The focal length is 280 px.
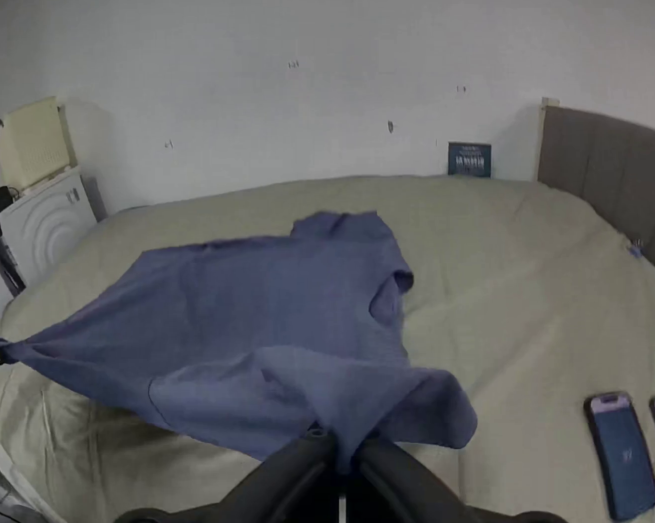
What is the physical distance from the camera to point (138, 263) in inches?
23.71

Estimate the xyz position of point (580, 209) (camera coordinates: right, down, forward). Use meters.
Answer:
(0.648, -0.160, 0.533)

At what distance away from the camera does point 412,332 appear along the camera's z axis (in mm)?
331

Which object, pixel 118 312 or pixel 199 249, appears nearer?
pixel 118 312

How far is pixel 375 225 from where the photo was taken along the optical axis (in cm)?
54.7

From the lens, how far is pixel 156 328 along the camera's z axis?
36.7 cm

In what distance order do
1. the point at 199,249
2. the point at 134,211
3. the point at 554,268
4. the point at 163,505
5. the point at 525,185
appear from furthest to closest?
the point at 134,211 → the point at 525,185 → the point at 199,249 → the point at 554,268 → the point at 163,505

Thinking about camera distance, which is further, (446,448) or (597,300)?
(597,300)

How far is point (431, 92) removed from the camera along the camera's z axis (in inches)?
35.15

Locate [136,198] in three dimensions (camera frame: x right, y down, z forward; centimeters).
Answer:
(-102.8, -36.7, 130.1)

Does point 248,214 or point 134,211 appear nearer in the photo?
point 248,214

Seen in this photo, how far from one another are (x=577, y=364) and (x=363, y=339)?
0.269 meters

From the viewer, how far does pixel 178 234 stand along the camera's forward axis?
75.7cm

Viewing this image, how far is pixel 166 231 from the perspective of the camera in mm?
806

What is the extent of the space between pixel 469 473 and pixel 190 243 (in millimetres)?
723

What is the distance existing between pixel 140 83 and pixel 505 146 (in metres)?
1.609

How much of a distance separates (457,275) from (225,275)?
380mm

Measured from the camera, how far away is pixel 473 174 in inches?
39.71

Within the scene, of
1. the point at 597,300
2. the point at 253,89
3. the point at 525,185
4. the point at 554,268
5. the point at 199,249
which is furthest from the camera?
the point at 253,89

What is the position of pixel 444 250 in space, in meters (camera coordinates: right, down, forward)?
(0.208, -0.024, 0.480)

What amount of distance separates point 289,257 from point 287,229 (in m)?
0.191

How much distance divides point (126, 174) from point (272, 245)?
1.275m

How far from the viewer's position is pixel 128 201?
51.98 inches
